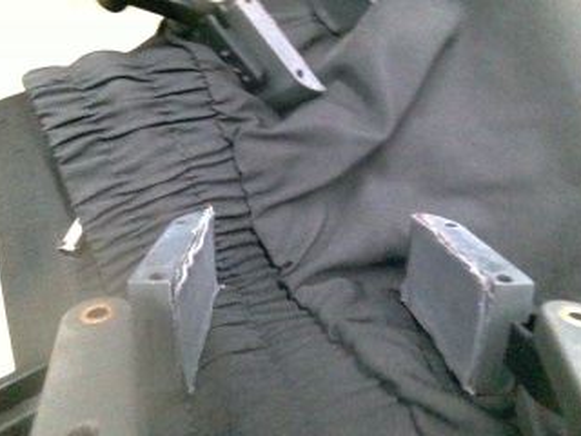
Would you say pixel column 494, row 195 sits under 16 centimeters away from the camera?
Yes

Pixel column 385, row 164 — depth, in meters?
0.131 meters

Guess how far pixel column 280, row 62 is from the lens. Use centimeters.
12.0 centimeters

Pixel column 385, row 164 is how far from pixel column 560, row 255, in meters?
0.055 meters

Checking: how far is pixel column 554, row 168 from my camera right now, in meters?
0.120 meters

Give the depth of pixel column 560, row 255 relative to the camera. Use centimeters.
11.2 centimeters

